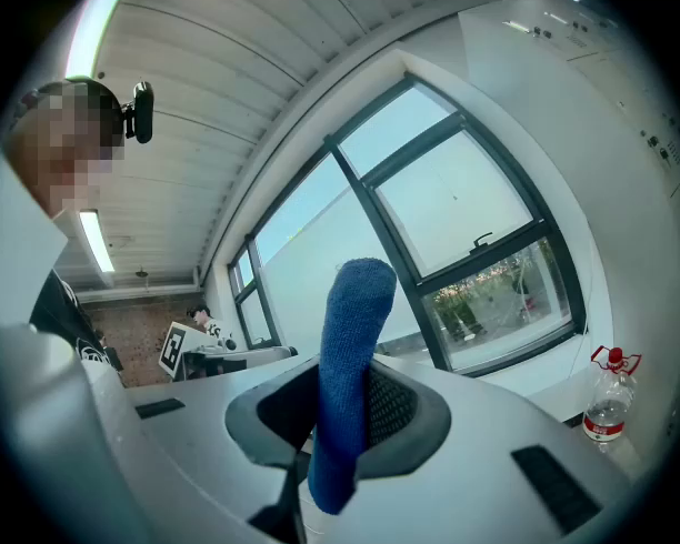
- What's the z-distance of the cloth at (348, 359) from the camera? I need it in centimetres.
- 8.0 cm
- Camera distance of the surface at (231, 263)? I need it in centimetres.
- 277.2 cm
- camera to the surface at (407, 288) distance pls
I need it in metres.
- 1.007 m
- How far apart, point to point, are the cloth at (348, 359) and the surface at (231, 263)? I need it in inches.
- 132.1 in
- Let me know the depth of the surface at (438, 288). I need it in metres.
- 0.936 m
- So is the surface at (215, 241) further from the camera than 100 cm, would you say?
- yes
